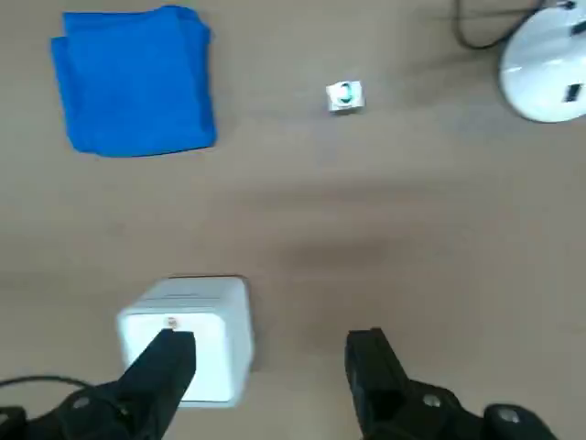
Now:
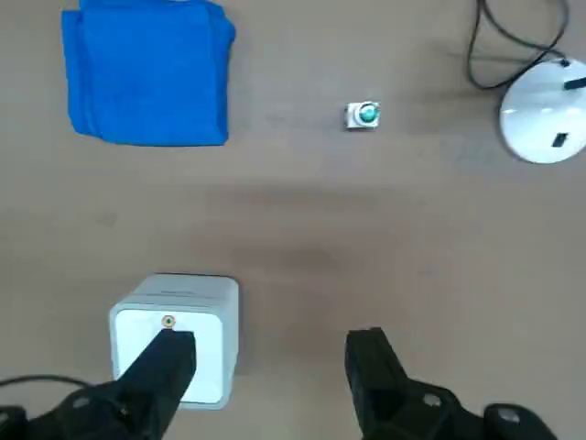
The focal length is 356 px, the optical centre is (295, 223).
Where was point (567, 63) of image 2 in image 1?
[572, 5]
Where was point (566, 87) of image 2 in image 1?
[574, 32]
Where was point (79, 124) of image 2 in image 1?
[77, 143]
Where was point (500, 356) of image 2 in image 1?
[534, 339]
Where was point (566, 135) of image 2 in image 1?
[580, 86]
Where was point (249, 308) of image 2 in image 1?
[259, 306]
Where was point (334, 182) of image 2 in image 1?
[328, 170]
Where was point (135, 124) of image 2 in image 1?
[126, 136]
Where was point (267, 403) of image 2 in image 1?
[289, 400]
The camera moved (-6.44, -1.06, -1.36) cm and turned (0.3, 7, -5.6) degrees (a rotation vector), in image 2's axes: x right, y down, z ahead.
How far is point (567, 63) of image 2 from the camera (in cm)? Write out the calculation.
In image 1: (572, 5)
Lens distortion: small
With the camera's turn undone = (572, 5) rotated by (-0.3, -7, 5.6) degrees = (525, 49)
Disparity in x = 525 - 567 = -42 px
Pixels from centre = 525 - 295 = 230 px
Depth = (focal length * move right - pixels from centre * move ahead) / disparity = (356 * (-6.44) - 230 * (-1.36)) / (-42) = (-2292.64 - (-312.8)) / (-42) = -1979.84 / (-42) = 47.1 cm
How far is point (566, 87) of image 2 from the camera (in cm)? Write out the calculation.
In image 1: (574, 32)
Lens distortion: small
With the camera's turn undone = (574, 32) rotated by (-0.3, -7, 5.6) degrees = (524, 74)
Disparity in x = 524 - 566 = -42 px
Pixels from centre = 524 - 295 = 229 px
Depth = (focal length * move right - pixels from centre * move ahead) / disparity = (356 * (-6.44) - 229 * (-1.36)) / (-42) = (-2292.64 - (-311.44)) / (-42) = -1981.2 / (-42) = 47.2 cm
